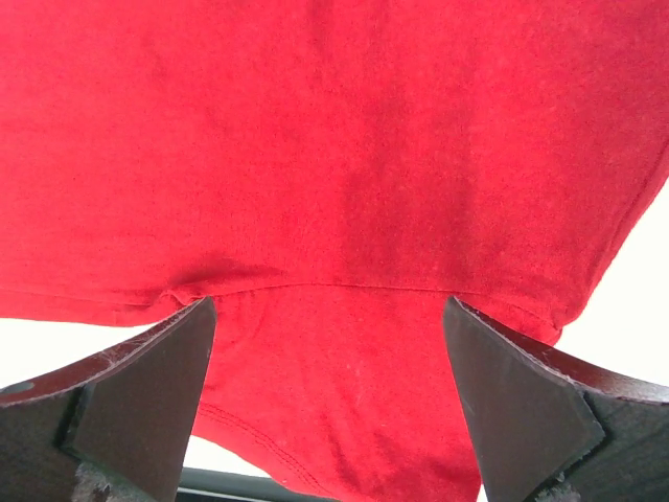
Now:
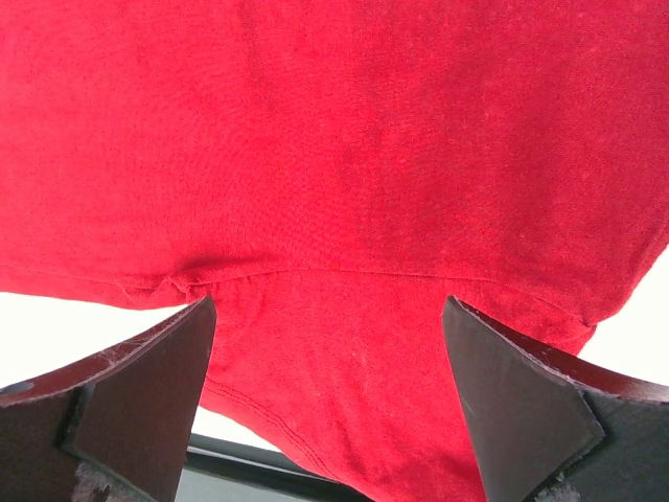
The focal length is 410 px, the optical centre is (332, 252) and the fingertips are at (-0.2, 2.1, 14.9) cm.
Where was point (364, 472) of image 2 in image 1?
[358, 484]
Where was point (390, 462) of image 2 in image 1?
[382, 472]
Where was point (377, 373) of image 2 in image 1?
[371, 384]
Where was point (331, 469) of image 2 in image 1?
[324, 484]
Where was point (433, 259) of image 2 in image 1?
[426, 275]
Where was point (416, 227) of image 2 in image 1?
[412, 246]
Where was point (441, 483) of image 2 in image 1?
[432, 489]
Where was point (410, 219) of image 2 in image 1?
[406, 238]
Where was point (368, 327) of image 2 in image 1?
[364, 340]
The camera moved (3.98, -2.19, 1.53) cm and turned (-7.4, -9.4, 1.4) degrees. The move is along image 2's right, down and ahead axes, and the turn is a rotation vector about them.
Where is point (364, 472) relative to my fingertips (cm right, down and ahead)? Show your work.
Same point in image 1: (358, 484)
Lens distortion: small
Corrected for the turn = (358, 484) rotated by (7.4, 9.4, -1.4) degrees = (428, 422)
Parallax in x = 428 - 364 = 64 px
Pixels from centre = 428 - 332 = 96 px
Depth = (focal length * move right - pixels from centre * move ahead) / parallax = (410 * 3.98 - 96 * 1.53) / 64 = (1631.8 - 146.88) / 64 = 1484.92 / 64 = 23.2 cm
Right of the camera = (x - centre x) * depth / focal length = (364 - 332) * 23.2 / 410 = 1.8 cm
Down from the camera = (y - centre y) * depth / focal length = (472 - 252) * 23.2 / 410 = 12.4 cm
Offset = (right, down, depth) - fingertips = (1.8, 12.4, 23.2) - (-0.2, 2.1, 14.9) = (2.0, 10.3, 8.3) cm
Between the fingers? no
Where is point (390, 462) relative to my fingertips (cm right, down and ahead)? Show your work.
Same point in image 1: (382, 472)
Lens distortion: small
Corrected for the turn = (382, 472) rotated by (7.4, 9.4, -1.4) degrees = (452, 412)
Parallax in x = 452 - 390 = 62 px
Pixels from centre = 452 - 332 = 120 px
Depth = (focal length * move right - pixels from centre * move ahead) / parallax = (410 * 3.98 - 120 * 1.53) / 62 = (1631.8 - 183.6) / 62 = 1448.2 / 62 = 23.4 cm
Right of the camera = (x - centre x) * depth / focal length = (390 - 332) * 23.4 / 410 = 3.3 cm
Down from the camera = (y - centre y) * depth / focal length = (462 - 252) * 23.4 / 410 = 12.0 cm
Offset = (right, down, depth) - fingertips = (3.3, 12.0, 23.4) - (-0.2, 2.1, 14.9) = (3.5, 9.9, 8.5) cm
Between the fingers? no
